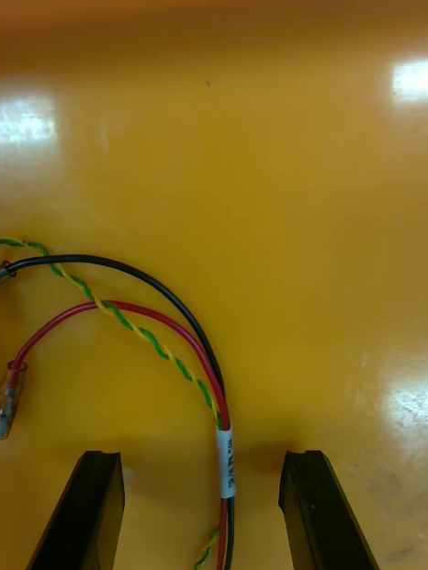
The distance between the camera and point [54, 427] comes out to 0.104 metres.
From where the picture was taken, point [404, 455] is about 0.106 metres away.
The distance between the lens and point [45, 229] is 0.087 metres.
